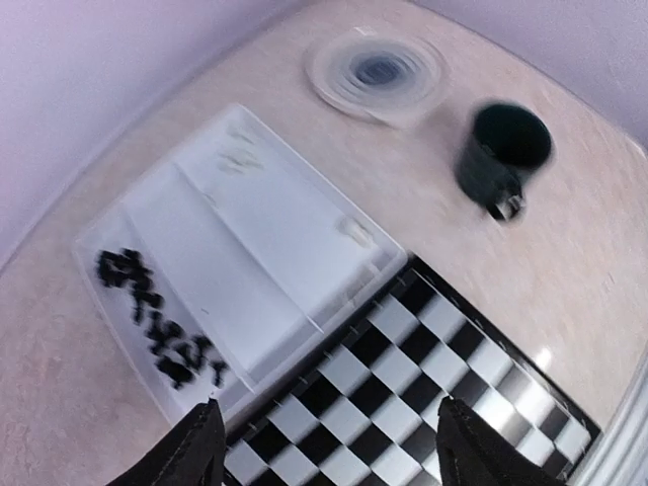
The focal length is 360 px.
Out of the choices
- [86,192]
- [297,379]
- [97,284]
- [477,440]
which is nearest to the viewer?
[477,440]

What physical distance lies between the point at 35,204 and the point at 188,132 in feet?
0.889

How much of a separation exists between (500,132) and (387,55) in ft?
0.678

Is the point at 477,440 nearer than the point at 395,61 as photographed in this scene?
Yes

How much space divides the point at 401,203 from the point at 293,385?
0.215 metres

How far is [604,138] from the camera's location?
0.397 metres

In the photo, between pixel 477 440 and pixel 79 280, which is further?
pixel 79 280

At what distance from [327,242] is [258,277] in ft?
0.254

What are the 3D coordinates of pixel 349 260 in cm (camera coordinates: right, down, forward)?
(2.4, 1.7, 35.1)

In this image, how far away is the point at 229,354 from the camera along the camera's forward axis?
32.5 cm

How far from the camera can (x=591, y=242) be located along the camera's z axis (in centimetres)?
34.3

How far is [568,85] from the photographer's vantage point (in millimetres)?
488

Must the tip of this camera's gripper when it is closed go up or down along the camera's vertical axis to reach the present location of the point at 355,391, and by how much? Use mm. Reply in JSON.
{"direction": "down", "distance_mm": 78}

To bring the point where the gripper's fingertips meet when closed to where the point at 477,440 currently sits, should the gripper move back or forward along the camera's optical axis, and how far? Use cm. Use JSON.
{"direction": "back", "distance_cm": 2.7}

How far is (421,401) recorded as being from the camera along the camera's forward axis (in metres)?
0.286

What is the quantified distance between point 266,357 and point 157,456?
0.876 ft

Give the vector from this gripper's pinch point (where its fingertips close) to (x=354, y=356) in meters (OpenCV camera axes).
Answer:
(0.025, 0.049, 0.211)

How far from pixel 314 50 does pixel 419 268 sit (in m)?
0.339

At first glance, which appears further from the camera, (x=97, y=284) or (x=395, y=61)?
(x=395, y=61)

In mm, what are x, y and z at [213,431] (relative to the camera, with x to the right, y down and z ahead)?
(-31, 52, 86)

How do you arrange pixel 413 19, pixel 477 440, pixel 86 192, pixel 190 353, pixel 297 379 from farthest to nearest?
pixel 413 19, pixel 86 192, pixel 190 353, pixel 297 379, pixel 477 440

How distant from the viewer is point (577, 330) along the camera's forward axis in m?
0.309

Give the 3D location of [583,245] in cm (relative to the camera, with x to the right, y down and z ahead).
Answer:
(30.1, 0.2, 34.3)

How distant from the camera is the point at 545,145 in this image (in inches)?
11.92

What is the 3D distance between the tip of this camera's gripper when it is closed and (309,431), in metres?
0.220

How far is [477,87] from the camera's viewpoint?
1.427 ft

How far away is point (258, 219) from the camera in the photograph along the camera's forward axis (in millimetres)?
376
